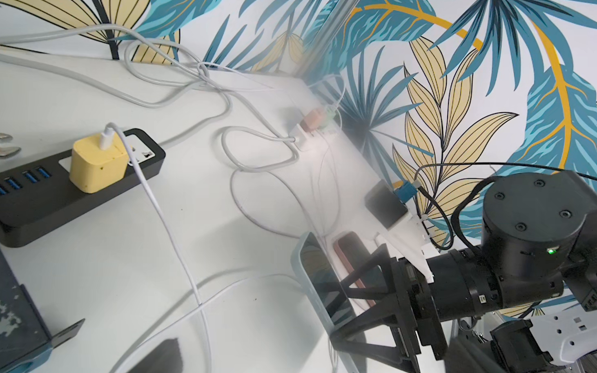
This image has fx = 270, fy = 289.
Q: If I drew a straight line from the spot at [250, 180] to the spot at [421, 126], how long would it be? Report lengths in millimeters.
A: Looks like 527 mm.
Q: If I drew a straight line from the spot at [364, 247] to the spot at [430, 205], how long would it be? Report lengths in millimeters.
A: Looks like 369 mm.
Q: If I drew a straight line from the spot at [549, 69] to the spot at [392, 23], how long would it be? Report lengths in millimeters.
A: Looks like 372 mm.
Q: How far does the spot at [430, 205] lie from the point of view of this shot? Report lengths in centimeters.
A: Roughly 78.2 cm from the viewpoint.
